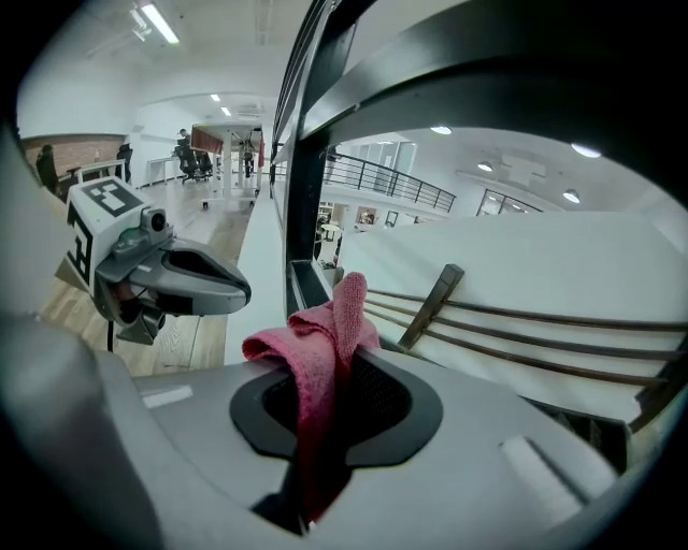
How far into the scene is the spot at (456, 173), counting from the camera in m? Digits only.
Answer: 4.54
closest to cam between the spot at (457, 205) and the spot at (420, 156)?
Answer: spot at (420, 156)
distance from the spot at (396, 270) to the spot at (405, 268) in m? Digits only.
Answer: 0.15
